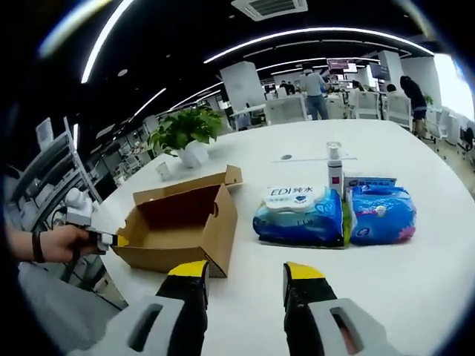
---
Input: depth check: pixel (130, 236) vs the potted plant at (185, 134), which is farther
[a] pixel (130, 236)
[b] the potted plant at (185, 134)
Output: [b] the potted plant at (185, 134)
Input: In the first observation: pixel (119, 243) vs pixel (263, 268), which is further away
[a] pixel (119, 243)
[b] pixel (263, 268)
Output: [a] pixel (119, 243)
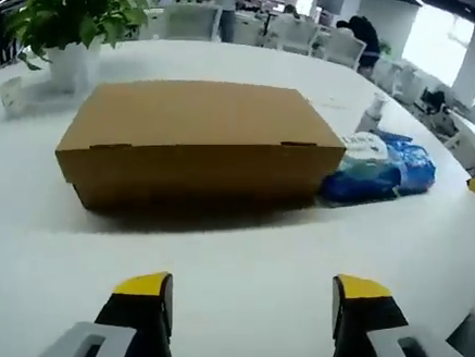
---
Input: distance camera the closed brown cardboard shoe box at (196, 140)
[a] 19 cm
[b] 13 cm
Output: [a] 19 cm
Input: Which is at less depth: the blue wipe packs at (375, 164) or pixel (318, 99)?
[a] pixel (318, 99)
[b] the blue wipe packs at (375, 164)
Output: [b] the blue wipe packs at (375, 164)
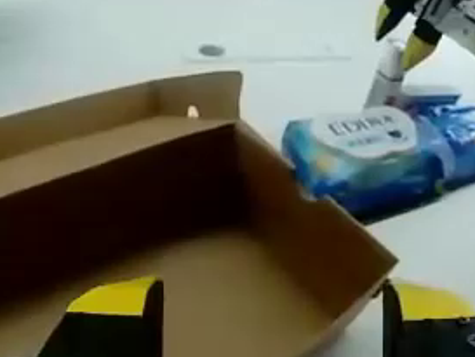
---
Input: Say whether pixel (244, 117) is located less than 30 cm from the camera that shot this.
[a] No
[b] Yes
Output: [a] No
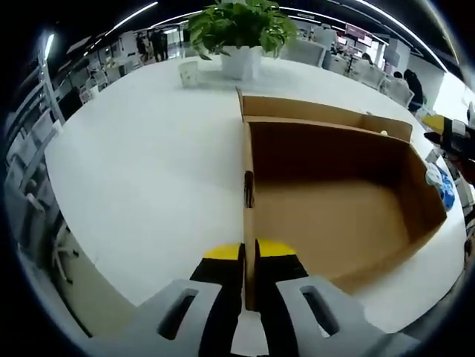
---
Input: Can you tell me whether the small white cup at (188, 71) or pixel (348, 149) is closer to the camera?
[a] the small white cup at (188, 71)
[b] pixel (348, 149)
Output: [b] pixel (348, 149)
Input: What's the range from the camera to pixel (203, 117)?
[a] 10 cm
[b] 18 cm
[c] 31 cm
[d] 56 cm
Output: [c] 31 cm
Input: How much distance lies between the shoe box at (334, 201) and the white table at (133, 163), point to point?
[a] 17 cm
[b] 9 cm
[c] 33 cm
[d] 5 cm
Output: [c] 33 cm
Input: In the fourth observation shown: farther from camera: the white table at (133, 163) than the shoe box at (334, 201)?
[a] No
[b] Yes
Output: [b] Yes
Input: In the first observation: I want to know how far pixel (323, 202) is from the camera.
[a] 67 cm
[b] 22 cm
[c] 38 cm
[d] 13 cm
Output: [b] 22 cm
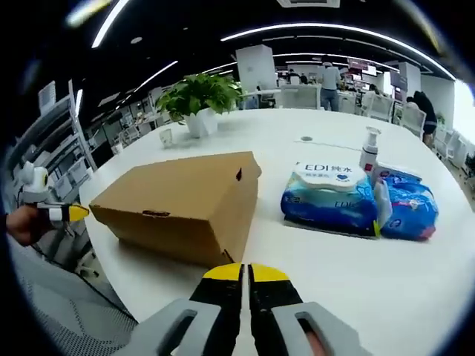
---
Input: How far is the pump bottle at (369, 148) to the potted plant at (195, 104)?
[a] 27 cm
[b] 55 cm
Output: [b] 55 cm
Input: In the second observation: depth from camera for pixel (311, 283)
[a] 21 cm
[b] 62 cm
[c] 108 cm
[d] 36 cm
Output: [a] 21 cm
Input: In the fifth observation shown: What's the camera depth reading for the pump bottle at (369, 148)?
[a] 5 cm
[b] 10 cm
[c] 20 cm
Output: [c] 20 cm
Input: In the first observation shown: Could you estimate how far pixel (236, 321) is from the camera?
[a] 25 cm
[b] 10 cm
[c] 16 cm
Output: [c] 16 cm
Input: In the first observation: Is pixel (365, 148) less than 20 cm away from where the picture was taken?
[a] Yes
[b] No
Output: [b] No
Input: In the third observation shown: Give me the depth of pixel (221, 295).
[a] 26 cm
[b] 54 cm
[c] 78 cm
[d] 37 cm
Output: [a] 26 cm
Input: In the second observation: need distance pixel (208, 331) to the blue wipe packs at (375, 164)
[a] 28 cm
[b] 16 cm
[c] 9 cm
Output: [a] 28 cm
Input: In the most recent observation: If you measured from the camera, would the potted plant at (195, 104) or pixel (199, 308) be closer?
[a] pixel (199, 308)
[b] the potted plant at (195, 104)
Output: [a] pixel (199, 308)
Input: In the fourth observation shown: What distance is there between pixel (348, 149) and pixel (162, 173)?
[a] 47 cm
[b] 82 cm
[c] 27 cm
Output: [c] 27 cm
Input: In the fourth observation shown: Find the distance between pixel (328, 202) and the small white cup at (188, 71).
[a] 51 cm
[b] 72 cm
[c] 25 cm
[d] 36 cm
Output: [a] 51 cm
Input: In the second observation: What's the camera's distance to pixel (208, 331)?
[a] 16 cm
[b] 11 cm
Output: [a] 16 cm
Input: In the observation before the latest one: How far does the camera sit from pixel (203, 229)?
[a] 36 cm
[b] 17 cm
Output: [b] 17 cm
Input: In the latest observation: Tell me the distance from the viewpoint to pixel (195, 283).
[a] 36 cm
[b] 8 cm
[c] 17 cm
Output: [c] 17 cm
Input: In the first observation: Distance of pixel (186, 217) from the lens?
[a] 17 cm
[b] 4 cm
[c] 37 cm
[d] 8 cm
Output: [c] 37 cm
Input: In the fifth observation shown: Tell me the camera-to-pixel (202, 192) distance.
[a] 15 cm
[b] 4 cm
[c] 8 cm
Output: [a] 15 cm
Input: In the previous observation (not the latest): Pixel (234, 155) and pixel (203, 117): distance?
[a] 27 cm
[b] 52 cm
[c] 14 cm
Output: [c] 14 cm
